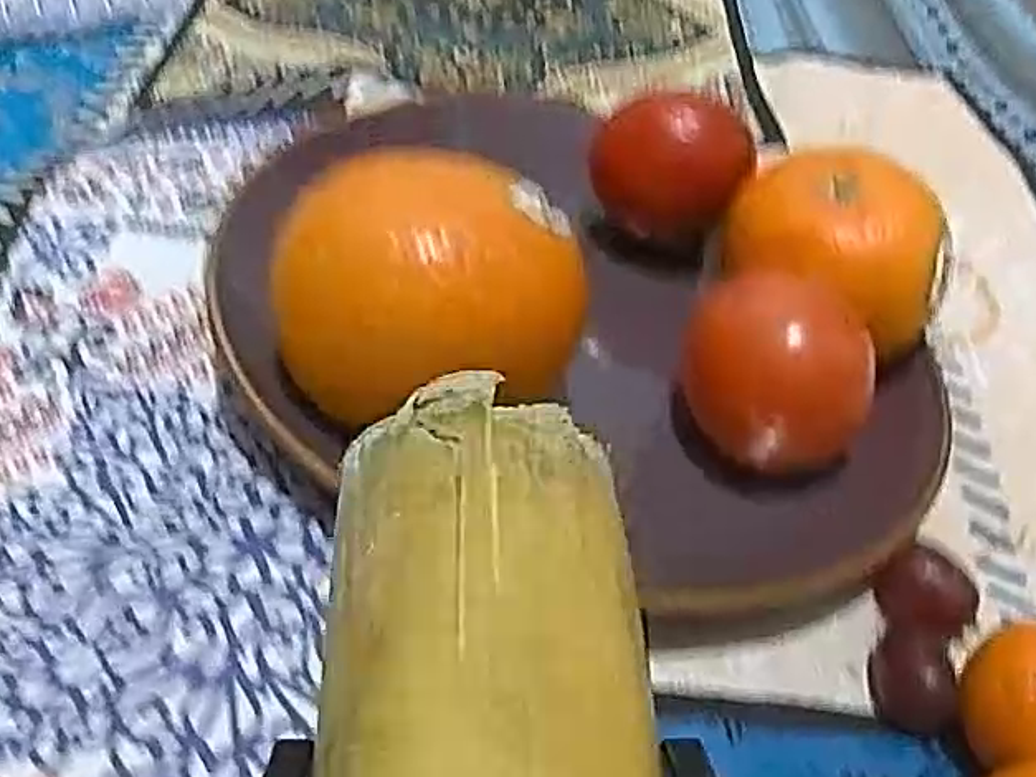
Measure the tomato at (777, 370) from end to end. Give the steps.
Real span ≈ 4.5 cm
Edges: (763, 473), (791, 275)
Span in pixels = √((791 - 763)² + (473 - 275)²) = 200 px
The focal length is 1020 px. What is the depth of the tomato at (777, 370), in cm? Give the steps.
Depth = focal length · real span / span in pixels = 1020 · 4.5 / 200 = 22.9 cm
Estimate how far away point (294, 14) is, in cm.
36.8
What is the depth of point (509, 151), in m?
0.298
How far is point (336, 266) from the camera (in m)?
0.187
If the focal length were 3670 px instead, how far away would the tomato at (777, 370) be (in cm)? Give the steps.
Depth = focal length · real span / span in pixels = 3670 · 4.5 / 200 = 82.6 cm
